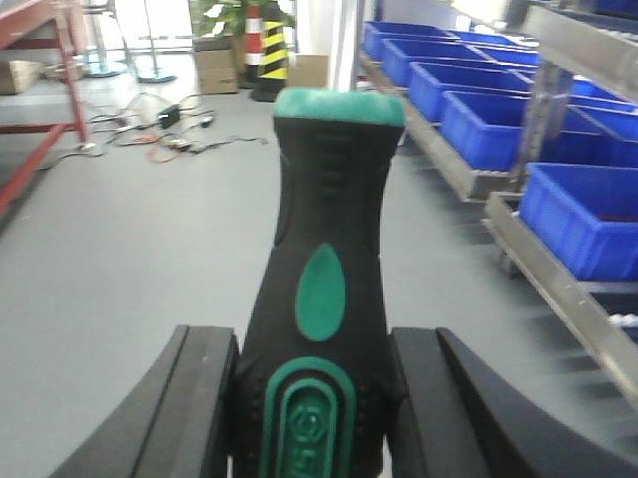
lens-to-point 625,311 distance:
1.32 m
point-to-point distance point 345,294–point 313,416:
0.02 m
depth to point 313,416:
0.10 m
lens-to-point 345,294 distance:
0.10 m
point 554,50 z distance from camera:
1.24 m
front-most of point 556,138, point 508,89:
point 556,138
